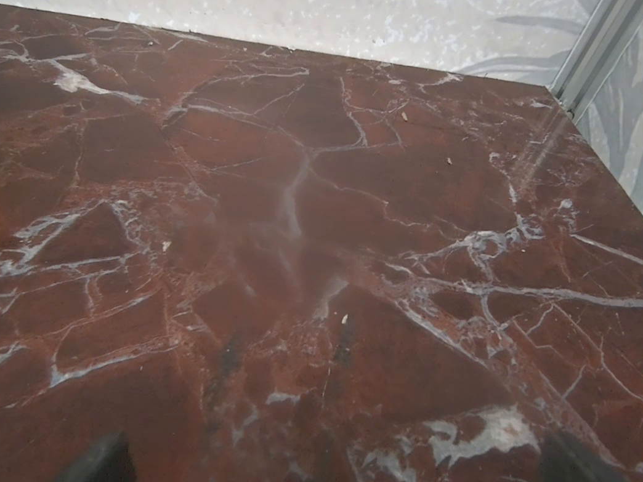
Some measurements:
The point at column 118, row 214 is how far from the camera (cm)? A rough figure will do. 24 cm
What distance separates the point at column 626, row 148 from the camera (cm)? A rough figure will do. 41 cm
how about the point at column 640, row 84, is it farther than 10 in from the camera yes
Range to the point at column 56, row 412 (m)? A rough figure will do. 0.17 m
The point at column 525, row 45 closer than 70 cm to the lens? yes
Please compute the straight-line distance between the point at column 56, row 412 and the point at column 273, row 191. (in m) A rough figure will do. 0.15 m
